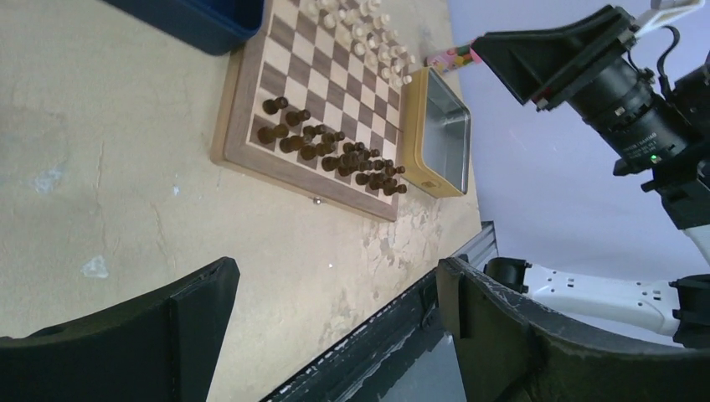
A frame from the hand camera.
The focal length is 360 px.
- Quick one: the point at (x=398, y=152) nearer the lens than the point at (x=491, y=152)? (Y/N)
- Y
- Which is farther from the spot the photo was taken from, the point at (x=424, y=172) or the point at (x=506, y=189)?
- the point at (x=506, y=189)
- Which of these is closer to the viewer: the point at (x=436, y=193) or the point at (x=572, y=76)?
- the point at (x=572, y=76)
